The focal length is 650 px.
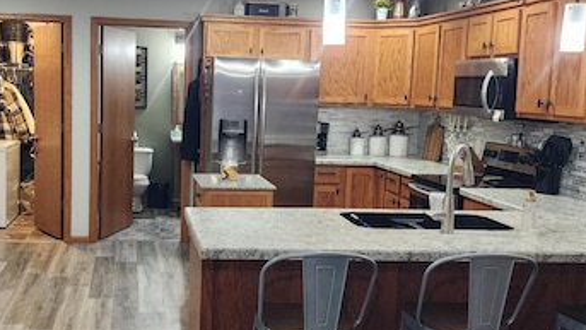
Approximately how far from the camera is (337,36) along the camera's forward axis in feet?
9.93

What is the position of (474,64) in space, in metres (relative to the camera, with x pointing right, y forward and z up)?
(1.26, 4.76, 0.71)

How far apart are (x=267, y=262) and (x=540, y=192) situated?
259 centimetres

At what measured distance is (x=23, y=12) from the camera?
551cm

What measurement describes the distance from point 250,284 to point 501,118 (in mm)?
2443

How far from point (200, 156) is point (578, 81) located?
3.03 meters

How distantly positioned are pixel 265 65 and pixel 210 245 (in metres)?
3.19

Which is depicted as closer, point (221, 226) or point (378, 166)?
point (221, 226)

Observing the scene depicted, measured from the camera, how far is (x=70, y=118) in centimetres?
574

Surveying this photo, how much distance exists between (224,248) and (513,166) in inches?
115

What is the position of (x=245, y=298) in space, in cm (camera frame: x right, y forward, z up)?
(-20, 268, -55)

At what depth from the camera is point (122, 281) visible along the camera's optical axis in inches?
190

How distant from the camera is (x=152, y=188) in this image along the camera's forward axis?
7.60 meters

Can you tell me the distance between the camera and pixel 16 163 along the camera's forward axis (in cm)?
668

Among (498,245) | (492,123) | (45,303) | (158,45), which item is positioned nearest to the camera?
(498,245)

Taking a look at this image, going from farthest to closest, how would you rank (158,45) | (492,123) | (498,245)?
1. (158,45)
2. (492,123)
3. (498,245)

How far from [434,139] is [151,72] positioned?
3.54m

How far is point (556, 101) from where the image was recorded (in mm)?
4061

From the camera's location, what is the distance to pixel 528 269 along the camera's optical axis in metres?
2.93

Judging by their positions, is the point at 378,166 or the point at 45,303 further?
the point at 378,166

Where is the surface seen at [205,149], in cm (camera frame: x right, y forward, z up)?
(-76, 557, 13)

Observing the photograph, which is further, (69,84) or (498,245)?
(69,84)

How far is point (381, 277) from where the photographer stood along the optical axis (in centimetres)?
279
